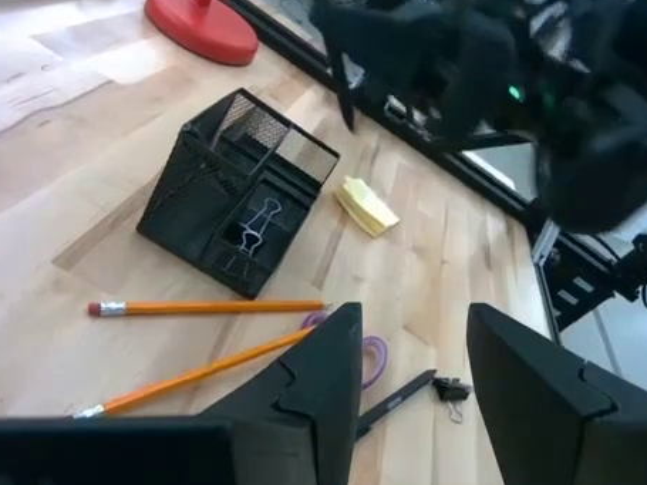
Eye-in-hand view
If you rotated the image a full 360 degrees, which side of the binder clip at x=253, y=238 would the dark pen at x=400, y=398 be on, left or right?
right
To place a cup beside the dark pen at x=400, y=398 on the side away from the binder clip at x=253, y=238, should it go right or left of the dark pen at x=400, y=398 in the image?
right
